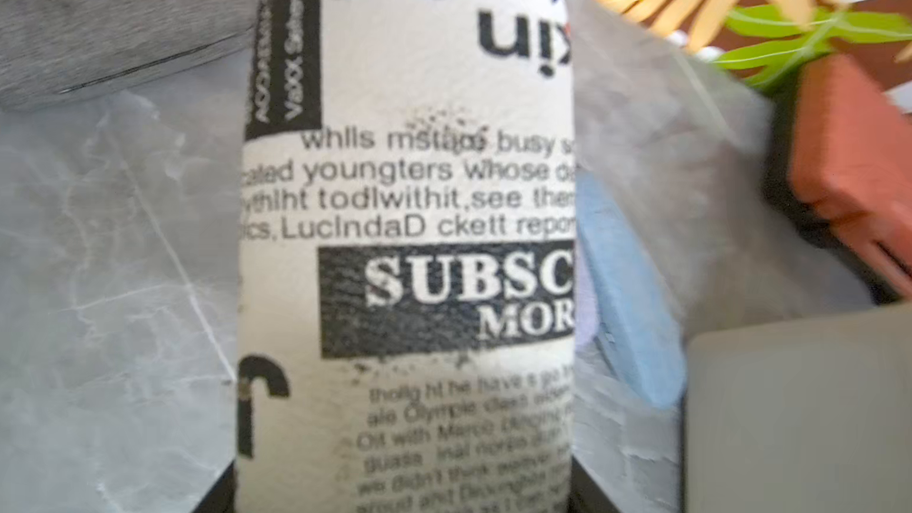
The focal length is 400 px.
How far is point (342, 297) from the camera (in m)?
0.06
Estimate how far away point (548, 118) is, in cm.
6.5
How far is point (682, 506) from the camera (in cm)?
27.7
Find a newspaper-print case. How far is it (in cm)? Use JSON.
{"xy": [403, 247], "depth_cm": 5.9}
